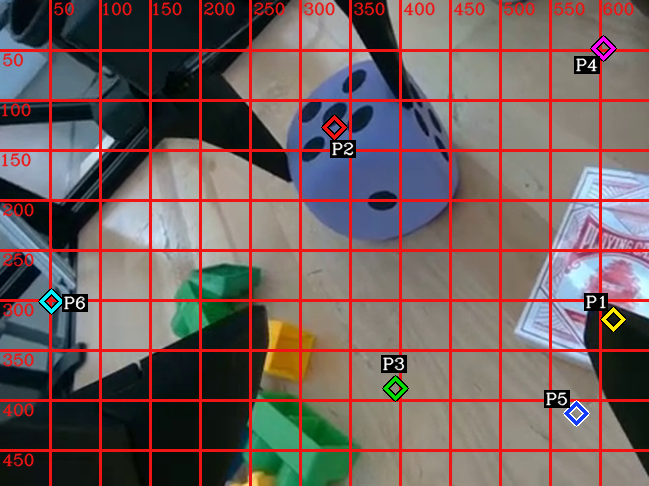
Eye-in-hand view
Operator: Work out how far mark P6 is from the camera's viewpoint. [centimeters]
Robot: 62.4
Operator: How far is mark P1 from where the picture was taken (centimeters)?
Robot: 8.8
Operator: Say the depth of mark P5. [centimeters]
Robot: 18.7
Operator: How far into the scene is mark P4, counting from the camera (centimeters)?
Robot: 25.7
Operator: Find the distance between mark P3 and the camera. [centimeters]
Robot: 25.2
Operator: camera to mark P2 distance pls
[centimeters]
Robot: 25.8
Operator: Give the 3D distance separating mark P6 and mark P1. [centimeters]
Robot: 67.0
